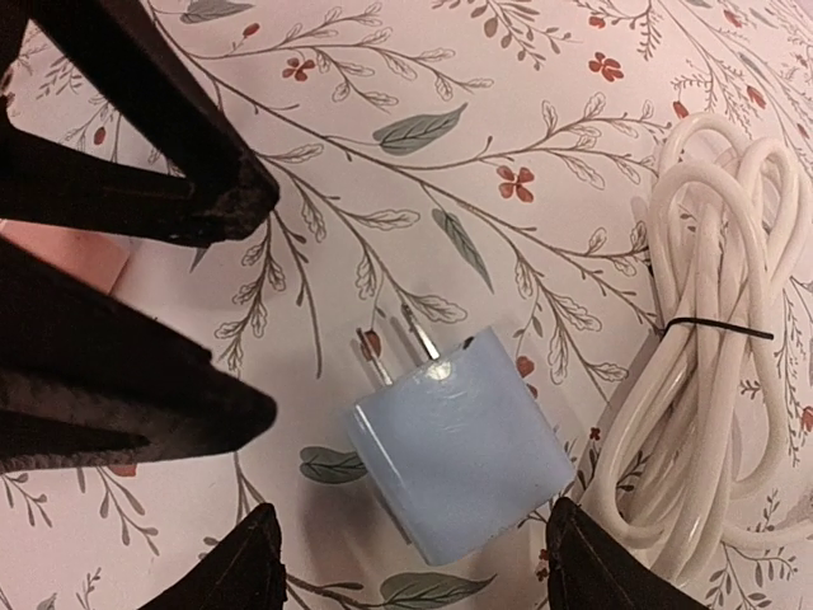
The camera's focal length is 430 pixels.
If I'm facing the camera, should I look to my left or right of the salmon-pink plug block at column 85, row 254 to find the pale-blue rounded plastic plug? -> left
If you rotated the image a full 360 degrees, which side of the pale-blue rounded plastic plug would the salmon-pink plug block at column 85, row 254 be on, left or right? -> left
